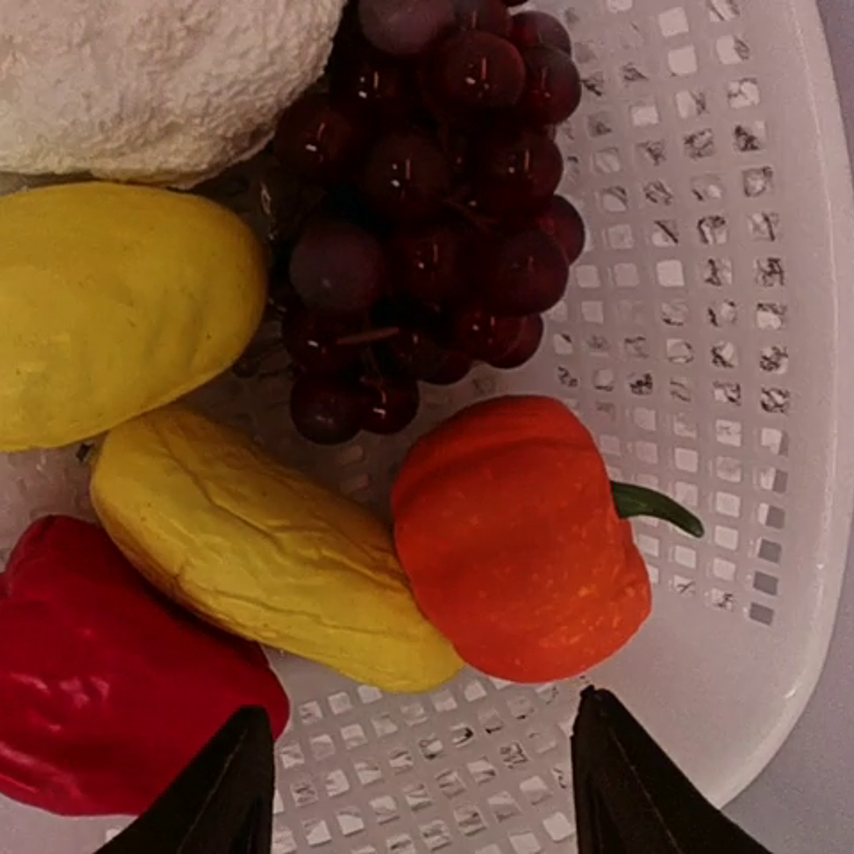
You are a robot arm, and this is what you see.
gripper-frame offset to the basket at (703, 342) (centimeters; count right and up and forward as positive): (7.4, 4.3, 7.6)
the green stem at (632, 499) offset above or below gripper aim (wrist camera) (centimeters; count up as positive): 0.4
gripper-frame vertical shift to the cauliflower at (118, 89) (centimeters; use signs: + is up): 10.2
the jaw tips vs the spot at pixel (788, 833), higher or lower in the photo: higher
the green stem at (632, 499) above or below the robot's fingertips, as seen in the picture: above
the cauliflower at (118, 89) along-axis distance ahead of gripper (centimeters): 4.9
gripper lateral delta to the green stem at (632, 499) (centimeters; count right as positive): 5.6
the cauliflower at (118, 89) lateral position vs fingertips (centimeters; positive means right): -5.5
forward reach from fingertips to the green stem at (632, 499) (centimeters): 6.5
